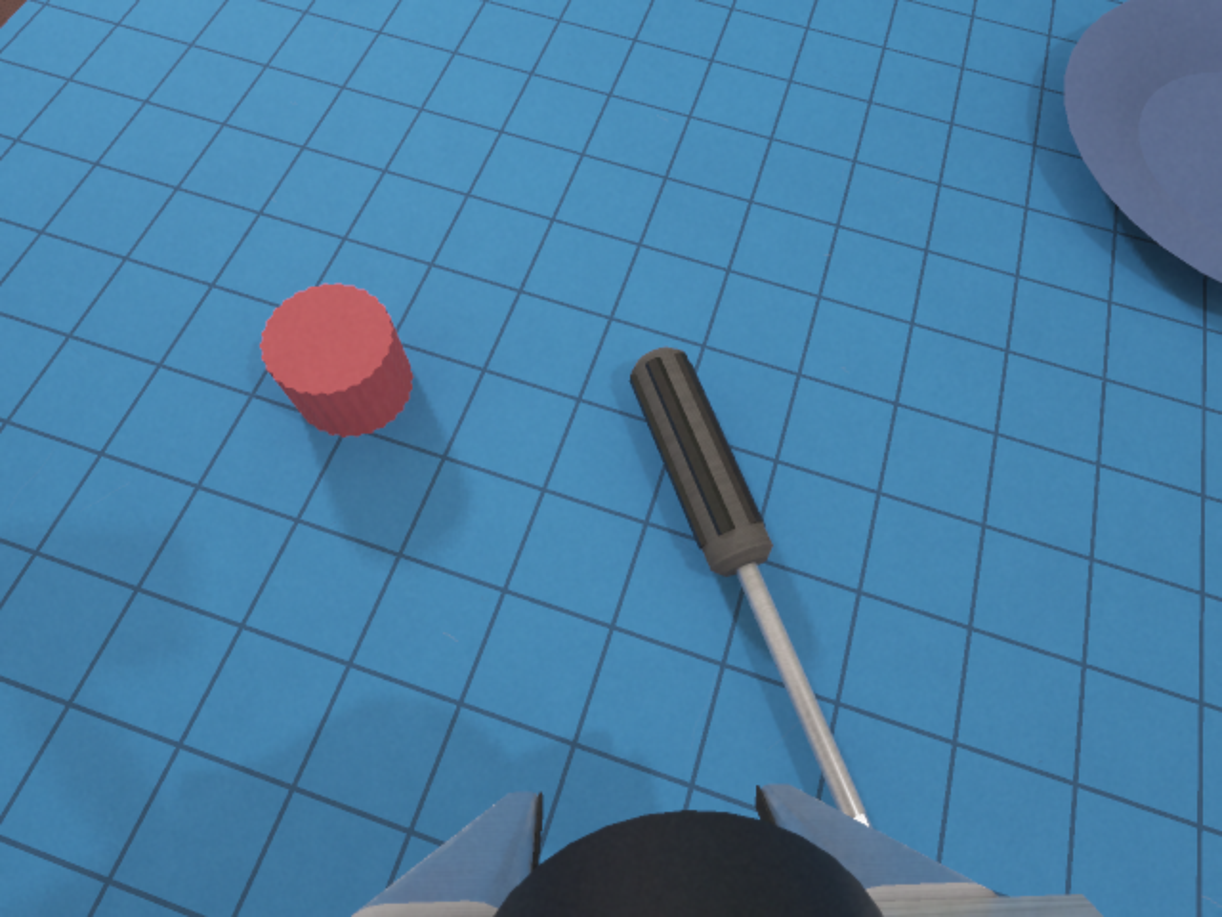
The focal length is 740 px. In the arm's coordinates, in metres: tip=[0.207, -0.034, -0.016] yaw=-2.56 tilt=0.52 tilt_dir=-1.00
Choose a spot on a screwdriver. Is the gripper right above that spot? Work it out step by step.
Screwdriver: at (730, 532)
Going straight down, the gripper lands at: (629, 791)
Gap right in the image ≈ 0.032 m
Gap up in the image ≈ 0.070 m
Image right, in the arm's axes = (cos(yaw), sin(yaw)) = (cos(-2.56), sin(-2.56)) = (-0.836, -0.549)
Image up, in the arm's axes = (-sin(yaw), cos(yaw)) = (0.549, -0.836)
Move = gap right * image right + gap up * image up = 0.032 * (-0.836, -0.549) + 0.070 * (0.549, -0.836) = (0.012, -0.076) m
Target = tip + move = (0.207, -0.034) + (0.012, -0.076) = (0.219, -0.110) m
Distance to move = sqrt(0.012^2 + (-0.076)^2) = 0.077 m
Lined up (within 0.02 m)? 0.077 >= 0.02, so no
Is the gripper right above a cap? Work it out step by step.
Cap: at (338, 360)
Going straight down, the gripper lands at: (629, 791)
Gap right in the image ≈ -0.086 m
Gap up in the image ≈ 0.124 m
Image right, in the arm's axes = (cos(yaw), sin(yaw)) = (cos(-2.56), sin(-2.56)) = (-0.836, -0.549)
Image up, in the arm's axes = (-sin(yaw), cos(yaw)) = (0.549, -0.836)
Move = gap right * image right + gap up * image up = -0.086 * (-0.836, -0.549) + 0.124 * (0.549, -0.836) = (0.140, -0.056) m
Target = tip + move = (0.207, -0.034) + (0.140, -0.056) = (0.347, -0.090) m
Distance to move = sqrt(0.140^2 + (-0.056)^2) = 0.151 m
Lined up (within 0.02 m)? 0.151 >= 0.02, so no
